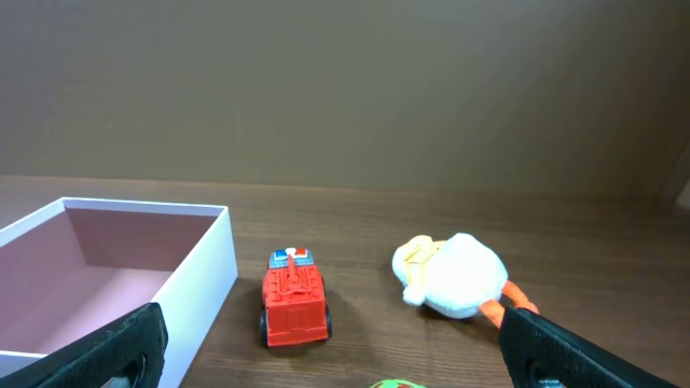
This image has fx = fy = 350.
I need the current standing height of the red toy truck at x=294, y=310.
I'd say 6.8 centimeters.
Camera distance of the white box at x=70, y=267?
It's 38.4 centimeters away.
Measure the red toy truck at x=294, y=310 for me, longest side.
Somewhere around 8.5 centimeters.
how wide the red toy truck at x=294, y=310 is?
I'd estimate 4.8 centimeters.
